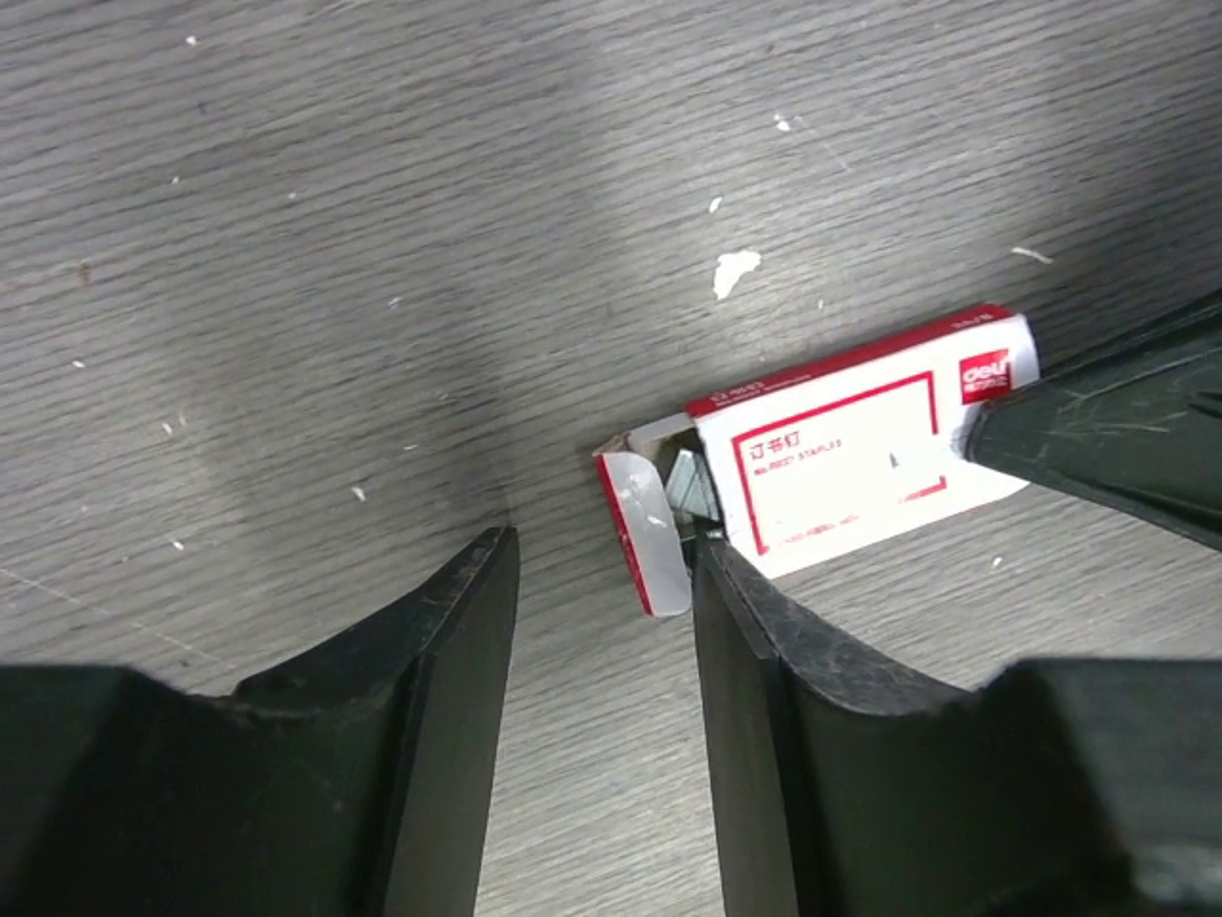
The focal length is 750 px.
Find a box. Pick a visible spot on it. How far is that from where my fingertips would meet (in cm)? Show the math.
Where the fingertips would meet: at (600, 546), depth ≈ 14.9 cm
Box: at (821, 459), depth ≈ 14.7 cm
Forward = object depth − fingertip depth = 14.7 − 14.9 = -0.2 cm
Right of the fingertips ≈ 4.4 cm
Down from the fingertips ≈ -1.7 cm
Distance = √(forward² + right² + down²) = √((-0.2)² + 4.4² + (-1.7)²) = 4.7 cm
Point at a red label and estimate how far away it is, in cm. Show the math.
Location: (986, 371)
Edge pixels: (960, 382), (1011, 372)
Apparent span = √((1011 − 960)² + (382 − 372)²) = 52 px
Physical span ≈ 1.0 cm
Depth = focal length × physical span / apparent span = 750 × 1.0 / 52 = 14.4 cm
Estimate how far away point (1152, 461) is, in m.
0.13
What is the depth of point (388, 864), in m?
0.07
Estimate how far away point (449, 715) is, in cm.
8.5
